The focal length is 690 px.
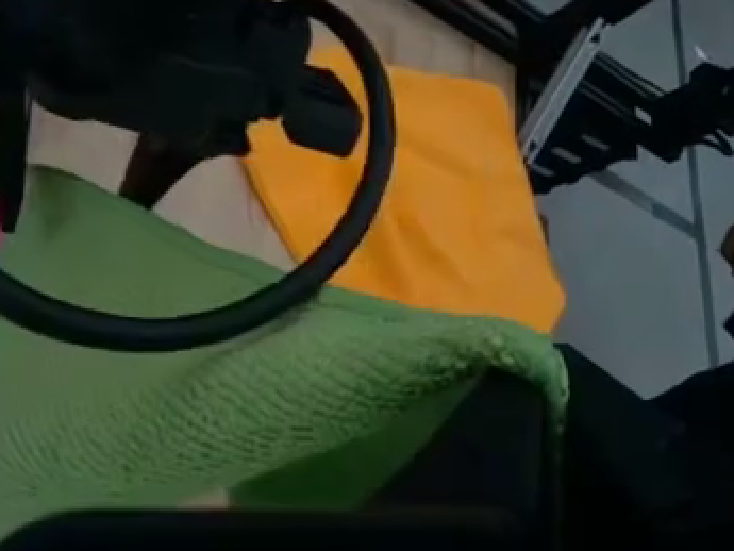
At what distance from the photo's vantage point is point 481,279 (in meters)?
0.582

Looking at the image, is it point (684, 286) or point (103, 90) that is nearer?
point (103, 90)

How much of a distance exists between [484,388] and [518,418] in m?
0.010

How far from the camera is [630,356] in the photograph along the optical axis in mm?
2077

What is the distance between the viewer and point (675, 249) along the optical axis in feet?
7.910

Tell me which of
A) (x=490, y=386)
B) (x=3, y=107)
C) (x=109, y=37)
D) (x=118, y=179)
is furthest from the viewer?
(x=118, y=179)

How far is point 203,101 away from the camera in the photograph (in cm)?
21.9

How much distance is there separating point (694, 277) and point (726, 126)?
1.893 m

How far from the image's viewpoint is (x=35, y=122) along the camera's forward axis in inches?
16.66

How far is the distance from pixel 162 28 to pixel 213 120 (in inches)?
1.17

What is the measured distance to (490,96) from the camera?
2.103ft

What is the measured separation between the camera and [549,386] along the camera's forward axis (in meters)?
0.086

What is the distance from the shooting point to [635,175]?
2388 mm

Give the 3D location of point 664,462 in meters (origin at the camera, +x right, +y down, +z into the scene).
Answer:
(0.029, 0.018, 0.064)

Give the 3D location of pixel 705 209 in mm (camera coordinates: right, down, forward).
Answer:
(1385, -271, 2640)

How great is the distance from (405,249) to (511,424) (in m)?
0.457

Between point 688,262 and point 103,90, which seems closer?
point 103,90

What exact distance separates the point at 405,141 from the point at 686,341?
2072 millimetres

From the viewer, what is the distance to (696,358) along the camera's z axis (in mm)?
2301

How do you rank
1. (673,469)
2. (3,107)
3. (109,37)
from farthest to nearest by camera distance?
1. (3,107)
2. (109,37)
3. (673,469)

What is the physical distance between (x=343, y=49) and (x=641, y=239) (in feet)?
6.593

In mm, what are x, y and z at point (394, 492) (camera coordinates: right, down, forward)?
(3, 19, 62)
